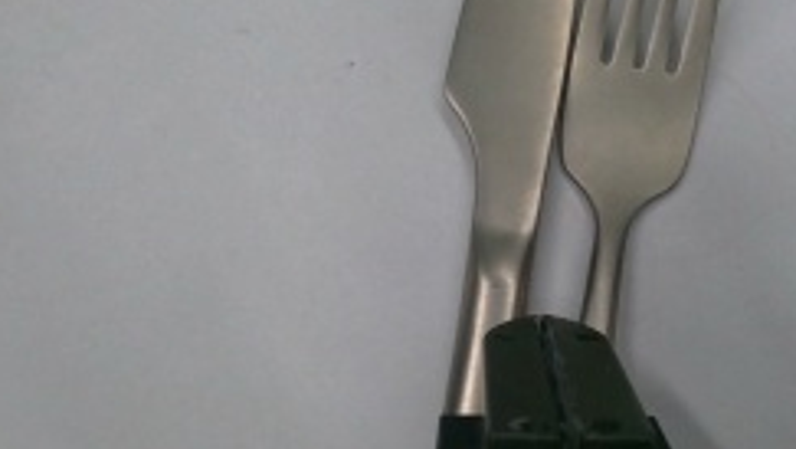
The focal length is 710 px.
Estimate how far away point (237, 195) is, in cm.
12.7
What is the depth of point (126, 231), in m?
0.13
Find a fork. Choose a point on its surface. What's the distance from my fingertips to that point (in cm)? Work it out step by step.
Where the fingertips would meet: pixel (524, 363), depth ≈ 11.2 cm
Fork: pixel (633, 90), depth ≈ 12.6 cm
Ahead = object depth - fingertip depth = 12.6 - 11.2 = 1.4 cm
Right of the fingertips ≈ 2.1 cm
Down from the fingertips ≈ -4.8 cm
Straight-line distance = √(ahead² + right² + down²) = √(1.4² + 2.1² + (-4.8)²) = 5.4 cm
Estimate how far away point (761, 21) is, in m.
0.13
